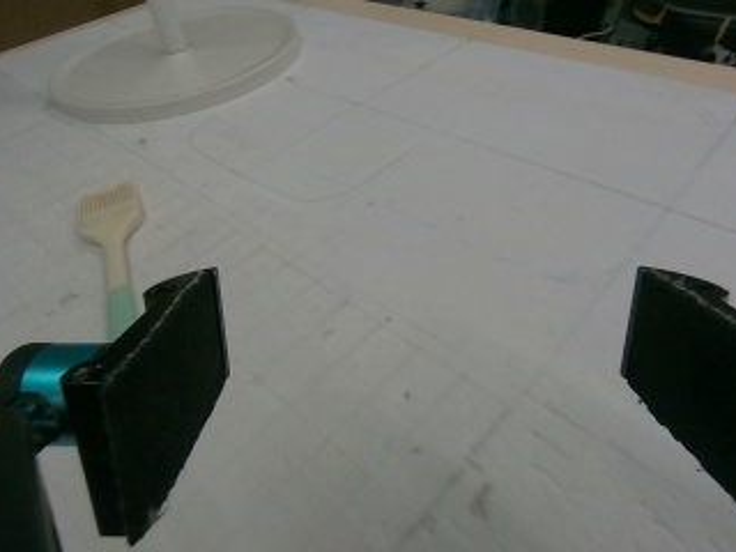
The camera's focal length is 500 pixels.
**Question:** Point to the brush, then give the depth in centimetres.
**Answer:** (118, 258), 24 cm

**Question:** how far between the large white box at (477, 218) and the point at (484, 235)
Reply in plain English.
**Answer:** I'd need a view that shows the large white box, and this one doesn't.

